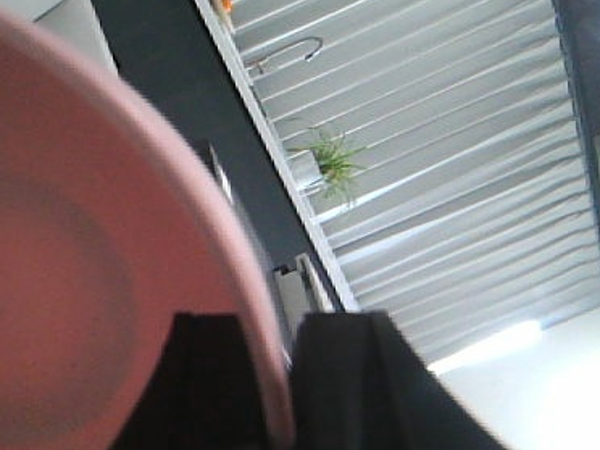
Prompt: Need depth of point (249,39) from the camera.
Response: Roughly 377.9 centimetres.

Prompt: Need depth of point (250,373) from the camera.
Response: Roughly 10.4 centimetres.

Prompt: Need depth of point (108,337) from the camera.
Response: Roughly 16.7 centimetres.

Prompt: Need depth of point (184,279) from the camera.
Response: Roughly 15.2 centimetres.

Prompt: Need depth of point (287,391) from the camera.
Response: Roughly 10.4 centimetres.

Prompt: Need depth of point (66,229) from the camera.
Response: Roughly 16.0 centimetres.

